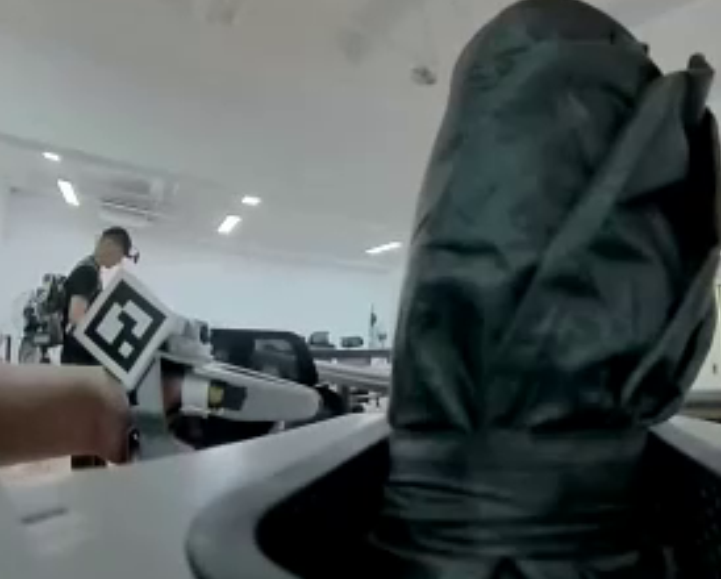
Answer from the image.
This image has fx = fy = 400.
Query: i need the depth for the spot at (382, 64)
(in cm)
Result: Depth: 347.0 cm.
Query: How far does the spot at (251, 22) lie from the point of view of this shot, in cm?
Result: Looks like 315.1 cm.
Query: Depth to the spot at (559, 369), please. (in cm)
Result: The spot at (559, 369) sits about 8.3 cm away.
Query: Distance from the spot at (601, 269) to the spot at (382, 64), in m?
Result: About 3.986 m.
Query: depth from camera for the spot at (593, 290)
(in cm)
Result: Approximately 8.0 cm.
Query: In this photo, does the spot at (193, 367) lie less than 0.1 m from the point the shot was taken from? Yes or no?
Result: no
